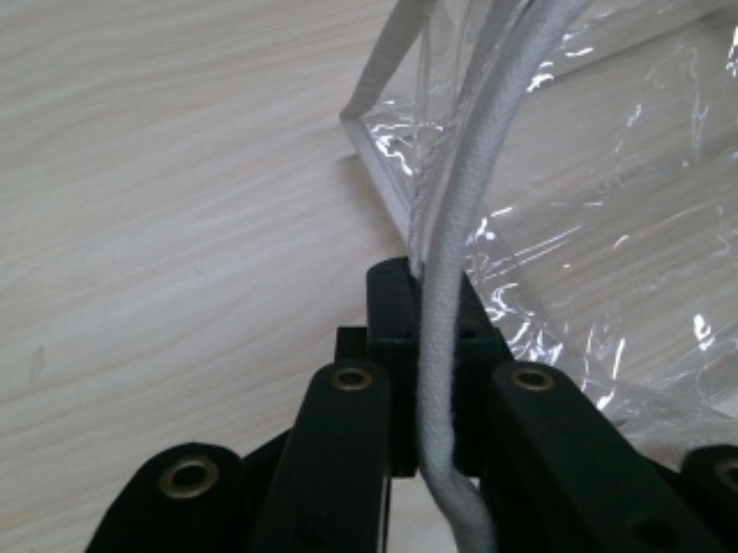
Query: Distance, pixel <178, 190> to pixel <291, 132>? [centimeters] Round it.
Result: 7 centimeters
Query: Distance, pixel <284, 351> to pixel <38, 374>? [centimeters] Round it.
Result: 11 centimeters
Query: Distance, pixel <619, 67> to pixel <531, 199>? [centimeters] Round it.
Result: 10 centimeters
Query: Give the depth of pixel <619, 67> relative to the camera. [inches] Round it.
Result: 11 inches
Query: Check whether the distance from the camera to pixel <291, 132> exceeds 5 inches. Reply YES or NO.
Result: YES
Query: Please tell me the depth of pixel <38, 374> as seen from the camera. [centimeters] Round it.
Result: 23 centimeters
